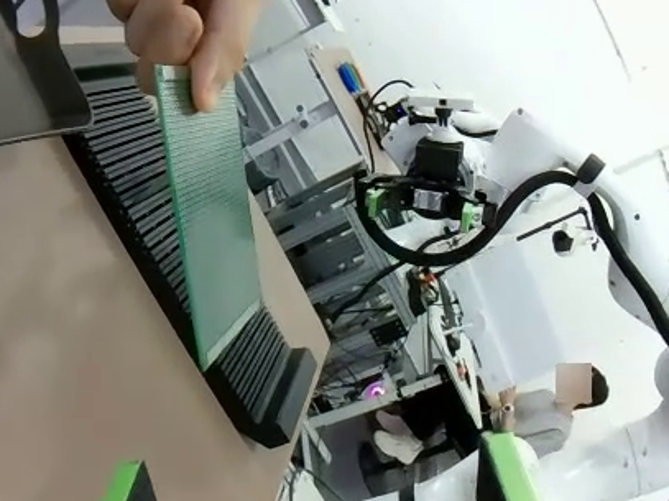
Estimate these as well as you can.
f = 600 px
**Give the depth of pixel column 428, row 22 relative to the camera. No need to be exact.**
Approximately 3.7 m.

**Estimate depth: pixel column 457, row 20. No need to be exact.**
Approximately 3.7 m.

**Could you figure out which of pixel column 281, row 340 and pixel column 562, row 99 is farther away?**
Pixel column 562, row 99.

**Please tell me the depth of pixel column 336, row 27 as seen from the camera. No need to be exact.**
Approximately 3.2 m.

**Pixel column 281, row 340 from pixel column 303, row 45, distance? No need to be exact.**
Approximately 3.3 m.

